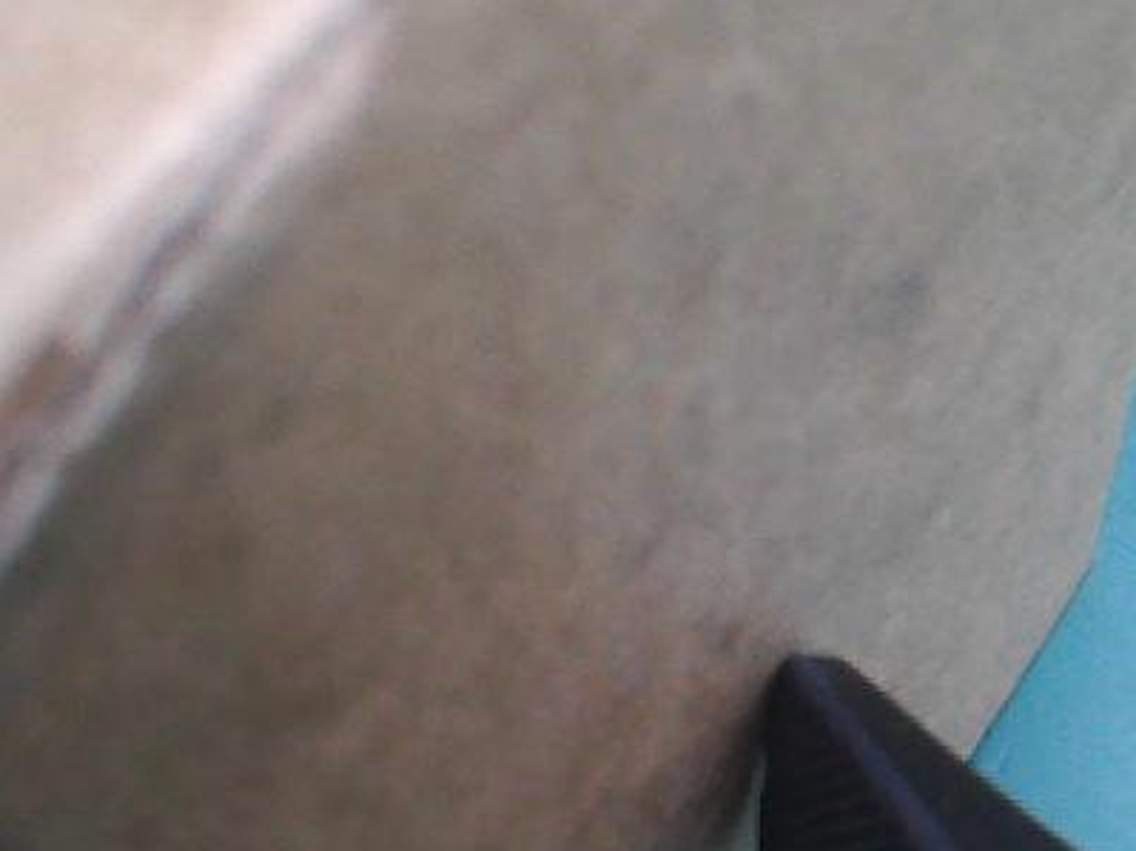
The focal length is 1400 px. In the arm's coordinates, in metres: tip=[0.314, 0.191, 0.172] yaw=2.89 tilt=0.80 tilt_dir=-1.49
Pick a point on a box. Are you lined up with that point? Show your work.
Box: at (539, 337)
Spot straight below the gripper: (465, 753)
Offset right in the image: about 0.022 m
Offset up in the image: about 0.012 m
Image right, in the arm's axes = (cos(yaw), sin(yaw)) = (cos(2.89), sin(2.89)) = (-0.969, 0.249)
Image up, in the arm's axes = (-sin(yaw), cos(yaw)) = (-0.249, -0.969)
Move = offset right * image right + offset up * image up = 0.022 * (-0.969, 0.249) + 0.012 * (-0.249, -0.969) = (-0.024, -0.006) m
Target = tip + move = (0.314, 0.191) + (-0.024, -0.006) = (0.290, 0.185) m
Length of the move = sqrt((-0.024)^2 + (-0.006)^2) = 0.025 m
Lined up (within 0.02 m)? 0.025 >= 0.02, so no
